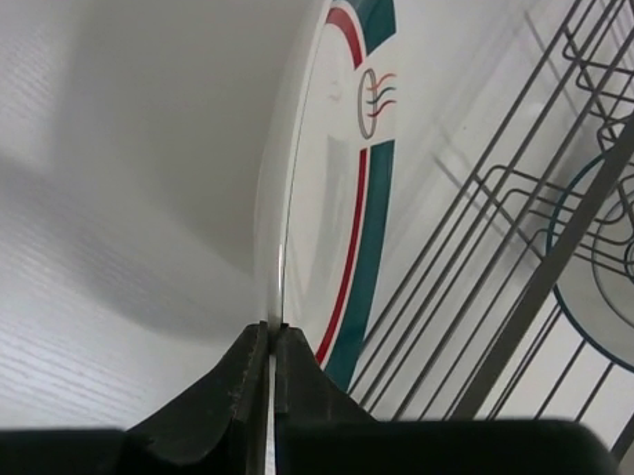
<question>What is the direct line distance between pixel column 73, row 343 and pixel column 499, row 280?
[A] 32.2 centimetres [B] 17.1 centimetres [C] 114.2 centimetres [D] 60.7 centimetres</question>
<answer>A</answer>
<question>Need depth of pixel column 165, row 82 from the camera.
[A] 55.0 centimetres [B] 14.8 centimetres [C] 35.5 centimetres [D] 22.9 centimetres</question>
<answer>D</answer>
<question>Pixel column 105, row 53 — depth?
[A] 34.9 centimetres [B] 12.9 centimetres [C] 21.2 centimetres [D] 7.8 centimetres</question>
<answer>C</answer>
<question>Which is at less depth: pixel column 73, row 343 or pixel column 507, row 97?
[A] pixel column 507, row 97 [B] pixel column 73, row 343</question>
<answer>B</answer>
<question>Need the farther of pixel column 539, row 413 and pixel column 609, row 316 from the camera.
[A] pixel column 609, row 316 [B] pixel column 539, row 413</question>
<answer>B</answer>
